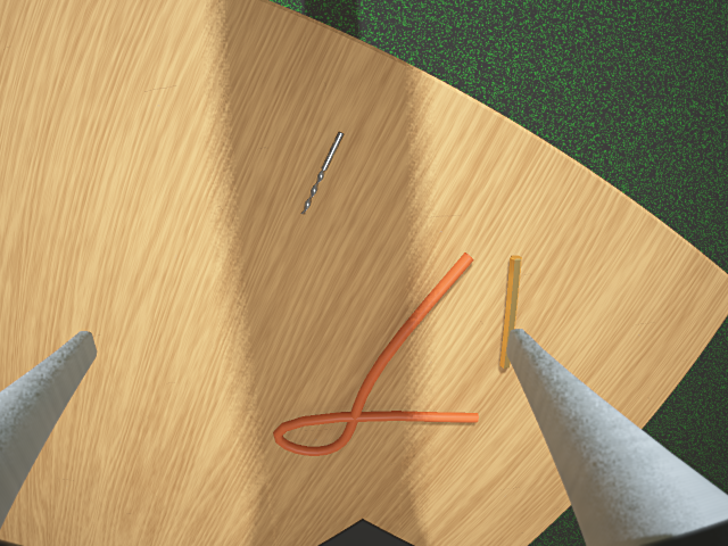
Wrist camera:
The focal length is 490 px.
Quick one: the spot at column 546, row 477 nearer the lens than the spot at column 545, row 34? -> yes
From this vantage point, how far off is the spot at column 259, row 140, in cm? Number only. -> 24.9
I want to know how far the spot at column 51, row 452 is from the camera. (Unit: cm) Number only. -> 33.8
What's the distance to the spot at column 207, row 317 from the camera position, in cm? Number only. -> 29.1
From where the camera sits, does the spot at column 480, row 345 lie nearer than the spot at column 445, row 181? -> no
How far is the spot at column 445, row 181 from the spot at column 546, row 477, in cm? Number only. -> 26.3
